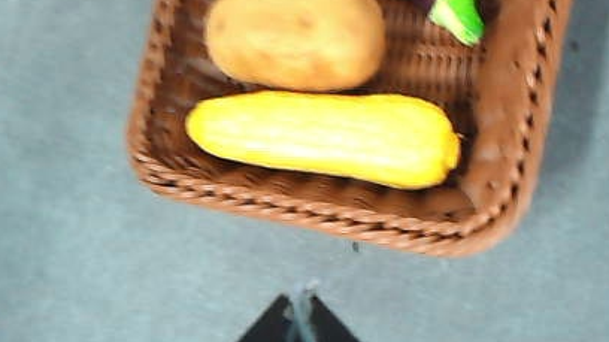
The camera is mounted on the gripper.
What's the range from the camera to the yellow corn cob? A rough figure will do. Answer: 30 cm
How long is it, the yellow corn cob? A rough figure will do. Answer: 13 cm
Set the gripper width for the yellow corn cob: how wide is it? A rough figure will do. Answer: 4 cm
